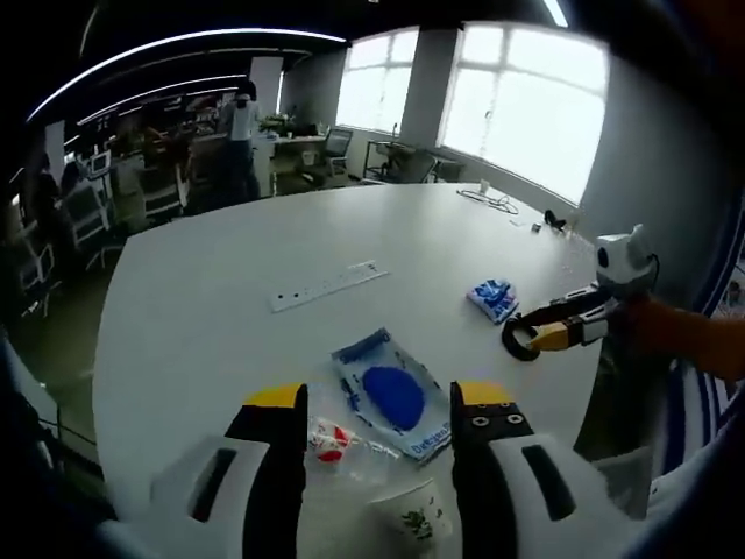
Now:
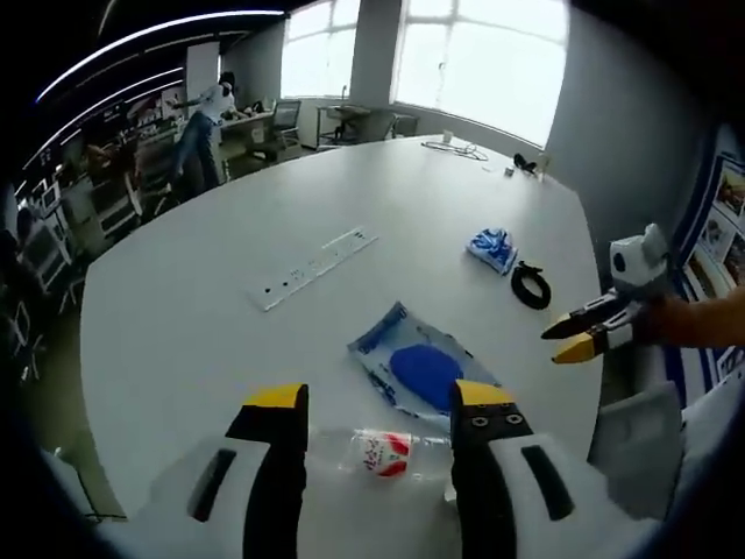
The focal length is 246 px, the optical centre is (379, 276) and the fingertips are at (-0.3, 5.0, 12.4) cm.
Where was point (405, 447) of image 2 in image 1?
[345, 441]
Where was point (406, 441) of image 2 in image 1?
[348, 437]
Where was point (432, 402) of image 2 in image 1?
[389, 417]
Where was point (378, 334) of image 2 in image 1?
[360, 351]
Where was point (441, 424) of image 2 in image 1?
[392, 438]
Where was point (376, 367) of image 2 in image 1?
[349, 376]
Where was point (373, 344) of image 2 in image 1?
[353, 357]
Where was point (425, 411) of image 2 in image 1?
[380, 423]
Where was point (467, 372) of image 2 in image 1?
[429, 401]
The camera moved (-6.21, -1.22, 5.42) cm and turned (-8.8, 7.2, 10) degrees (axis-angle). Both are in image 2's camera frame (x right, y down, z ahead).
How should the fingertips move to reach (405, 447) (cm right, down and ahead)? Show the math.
In image 1: (345, 441)
Lens distortion: too large to triangulate
Estimated depth ≈ 19.4 cm
Right of the camera ≈ 2.5 cm
Down from the camera ≈ 16.5 cm
Offset = (right, down, depth) − fingertips = (2.5, 16.5, 19.4) − (-0.3, 5.0, 12.4) = (2.8, 11.5, 7.0) cm
Between the fingers? no
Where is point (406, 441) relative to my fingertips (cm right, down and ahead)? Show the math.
In image 1: (348, 437)
Lens distortion: too large to triangulate
Estimated depth ≈ 20.0 cm
Right of the camera ≈ 2.6 cm
Down from the camera ≈ 16.2 cm
Offset = (right, down, depth) − fingertips = (2.6, 16.2, 20.0) − (-0.3, 5.0, 12.4) = (2.9, 11.2, 7.6) cm
Between the fingers? no
